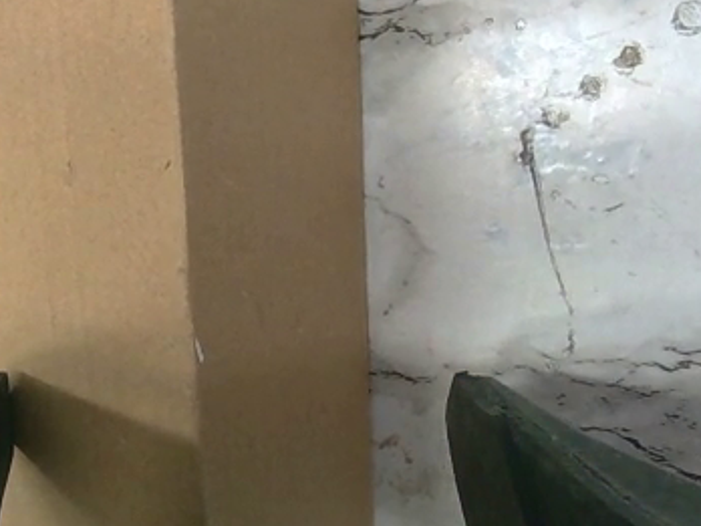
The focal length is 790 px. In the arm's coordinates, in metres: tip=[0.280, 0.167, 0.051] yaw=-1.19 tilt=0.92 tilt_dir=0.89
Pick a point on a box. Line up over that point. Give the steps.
Box: at (7, 71)
Where the gripper would land: (235, 397)
Offset right in the picture: about -0.030 m
Offset up in the picture: about 0.059 m
Picture right, in the arm's axes = (cos(yaw), sin(yaw)) = (cos(-1.19), sin(-1.19)) = (0.372, -0.928)
Picture up, in the arm's axes = (-sin(yaw), cos(yaw)) = (0.928, 0.372)
Move = offset right * picture right + offset up * picture up = -0.030 * (0.372, -0.928) + 0.059 * (0.928, 0.372) = (0.044, 0.050) m
Goal = tip + move = (0.280, 0.167) + (0.044, 0.050) = (0.324, 0.217) m
Length of the move = sqrt(0.044^2 + 0.050^2) = 0.067 m
Lined up to begin with (within 0.02 m)? 0.067 >= 0.02, so no
